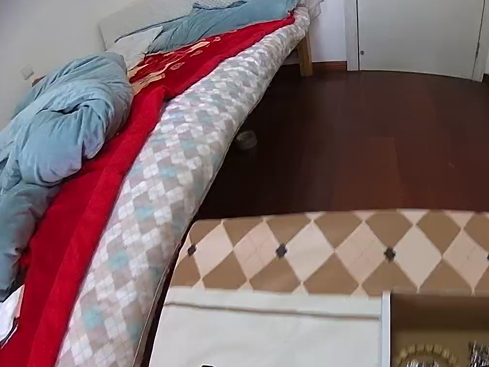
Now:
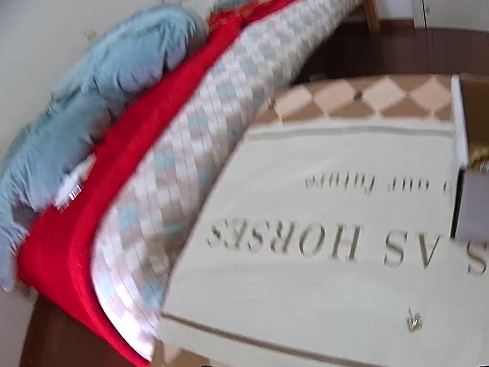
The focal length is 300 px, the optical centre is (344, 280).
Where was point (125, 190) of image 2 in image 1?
[63, 353]
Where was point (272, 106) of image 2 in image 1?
[191, 250]
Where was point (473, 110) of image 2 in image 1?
[403, 312]
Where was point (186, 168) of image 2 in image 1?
[115, 325]
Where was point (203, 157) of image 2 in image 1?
[130, 308]
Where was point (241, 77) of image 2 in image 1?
[159, 189]
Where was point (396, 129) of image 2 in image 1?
[322, 313]
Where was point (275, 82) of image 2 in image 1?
[195, 190]
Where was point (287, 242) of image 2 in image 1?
out of view
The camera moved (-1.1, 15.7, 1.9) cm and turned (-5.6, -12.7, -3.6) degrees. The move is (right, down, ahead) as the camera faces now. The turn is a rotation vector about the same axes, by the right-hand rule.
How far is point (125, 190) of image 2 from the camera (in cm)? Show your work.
Same point in image 1: (63, 353)
Lens distortion: too large to triangulate
Estimated depth ≈ 29.3 cm
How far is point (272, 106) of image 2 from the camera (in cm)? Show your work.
Same point in image 1: (191, 250)
Lens distortion: too large to triangulate
Estimated depth ≈ 34.7 cm
